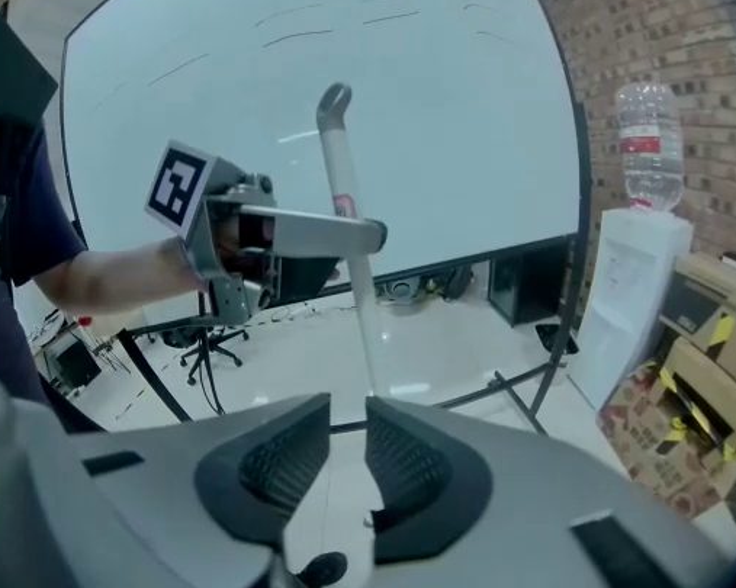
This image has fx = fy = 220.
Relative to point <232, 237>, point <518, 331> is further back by 1167 millimetres.
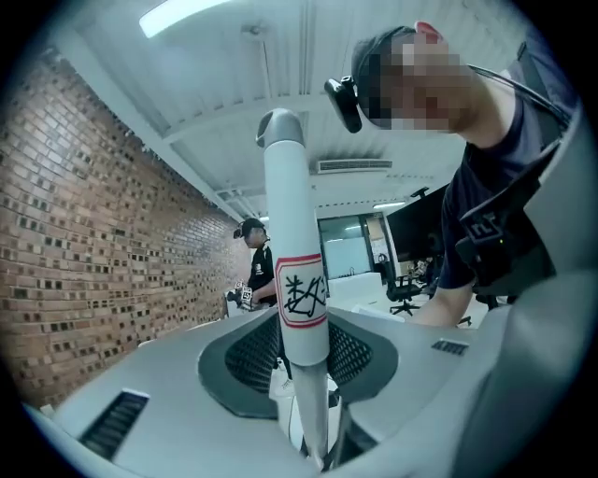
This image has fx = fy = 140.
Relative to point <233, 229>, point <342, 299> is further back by 512 millimetres.
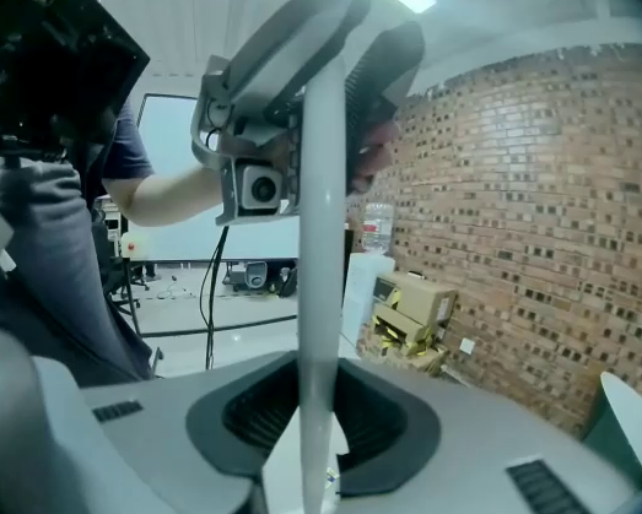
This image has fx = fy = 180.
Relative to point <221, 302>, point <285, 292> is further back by 376 millimetres.
